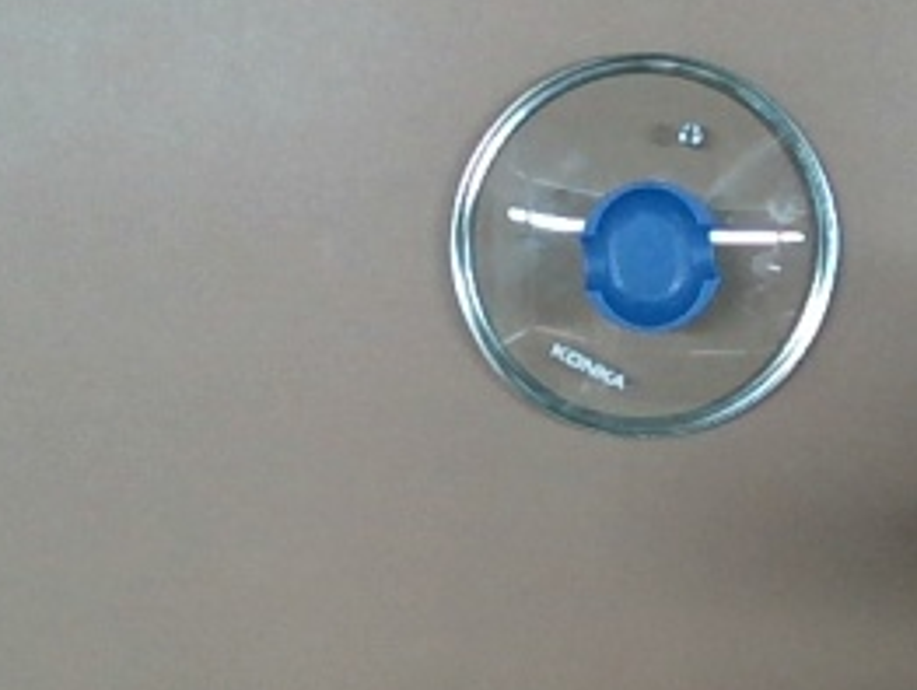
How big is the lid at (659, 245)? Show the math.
Real span: about 17.4 cm
Edge pixels: (453, 245), (838, 245)
Span in pixels = 838 - 453 = 385 px
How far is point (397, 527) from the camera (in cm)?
63.1
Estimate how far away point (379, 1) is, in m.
0.601
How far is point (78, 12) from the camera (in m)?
0.600
